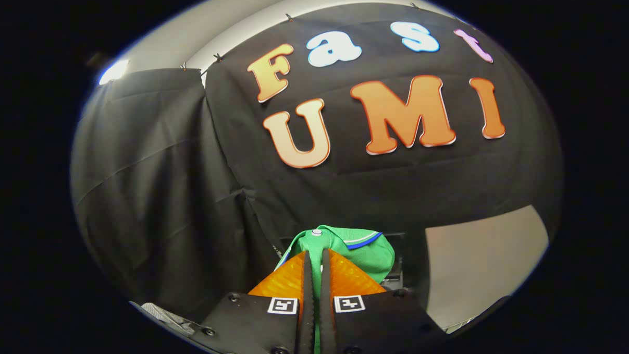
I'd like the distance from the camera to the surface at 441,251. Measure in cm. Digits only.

27

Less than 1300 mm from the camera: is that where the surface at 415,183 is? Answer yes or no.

Yes

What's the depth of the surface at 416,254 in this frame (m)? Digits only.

0.70

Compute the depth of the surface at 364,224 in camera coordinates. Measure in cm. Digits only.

77

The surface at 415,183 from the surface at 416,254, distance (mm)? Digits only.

487

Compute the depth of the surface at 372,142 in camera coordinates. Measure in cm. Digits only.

63

